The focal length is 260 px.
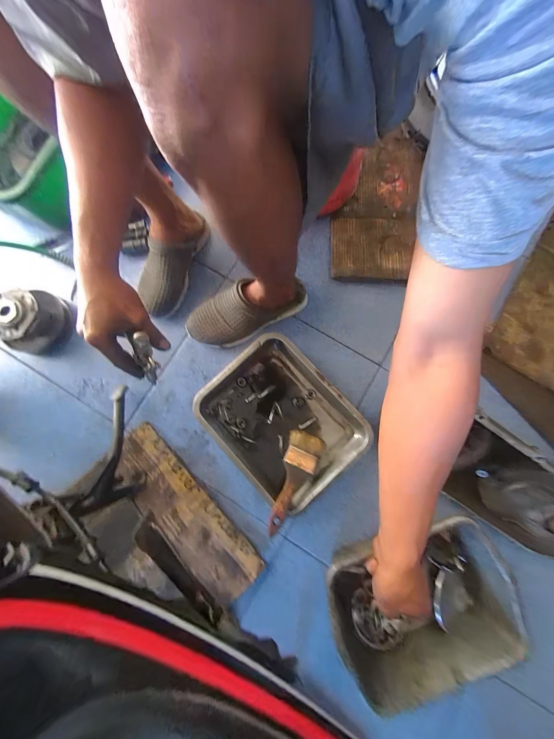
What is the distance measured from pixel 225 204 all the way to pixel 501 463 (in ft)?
1.894

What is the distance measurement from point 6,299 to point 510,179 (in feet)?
2.488

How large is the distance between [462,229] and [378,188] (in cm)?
60.2

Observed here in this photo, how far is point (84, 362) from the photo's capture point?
0.572 m

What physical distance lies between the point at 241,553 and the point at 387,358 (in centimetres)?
49.2

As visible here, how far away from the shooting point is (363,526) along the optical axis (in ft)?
1.619

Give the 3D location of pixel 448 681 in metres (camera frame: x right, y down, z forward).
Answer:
(0.269, 0.487, 0.400)

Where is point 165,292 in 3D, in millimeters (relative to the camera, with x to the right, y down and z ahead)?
(-234, -162, 538)

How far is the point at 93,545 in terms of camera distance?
12.09 inches

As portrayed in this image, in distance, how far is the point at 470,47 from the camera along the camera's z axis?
121 millimetres

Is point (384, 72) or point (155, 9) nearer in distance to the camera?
point (155, 9)

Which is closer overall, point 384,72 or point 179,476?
point 384,72

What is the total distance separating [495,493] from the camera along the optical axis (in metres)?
0.476

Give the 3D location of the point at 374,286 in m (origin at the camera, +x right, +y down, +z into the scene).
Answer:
(0.223, -0.189, 0.584)

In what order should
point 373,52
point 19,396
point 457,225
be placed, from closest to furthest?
point 457,225, point 373,52, point 19,396

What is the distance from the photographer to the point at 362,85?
208 millimetres

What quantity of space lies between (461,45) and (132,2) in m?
0.155

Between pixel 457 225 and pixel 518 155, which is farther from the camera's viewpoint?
pixel 457 225

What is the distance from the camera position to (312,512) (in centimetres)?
51.9

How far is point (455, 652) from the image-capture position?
417 millimetres

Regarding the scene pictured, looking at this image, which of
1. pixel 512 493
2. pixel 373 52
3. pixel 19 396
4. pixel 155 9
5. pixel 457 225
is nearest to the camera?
pixel 155 9

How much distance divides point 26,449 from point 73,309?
0.311 meters

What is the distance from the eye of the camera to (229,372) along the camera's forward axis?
52.2 centimetres
